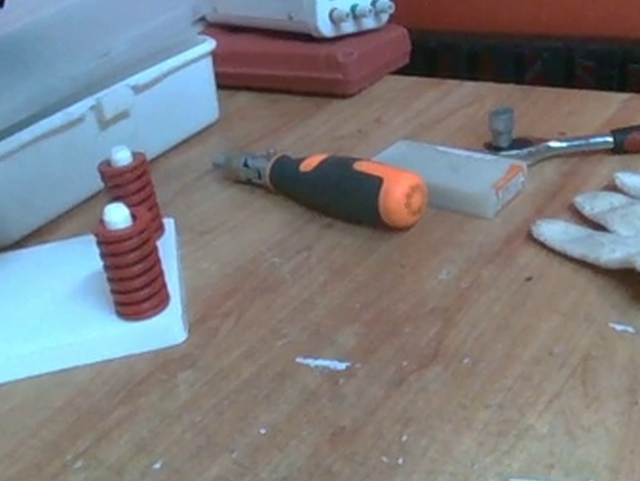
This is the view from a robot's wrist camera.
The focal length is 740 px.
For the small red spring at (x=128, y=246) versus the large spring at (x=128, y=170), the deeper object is the large spring.
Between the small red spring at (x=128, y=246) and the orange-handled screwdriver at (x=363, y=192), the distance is 5.9 in.
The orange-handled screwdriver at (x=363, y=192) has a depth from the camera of 17.4 in.
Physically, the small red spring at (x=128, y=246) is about 2.4 in in length.
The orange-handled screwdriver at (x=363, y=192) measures 1.4 in across.
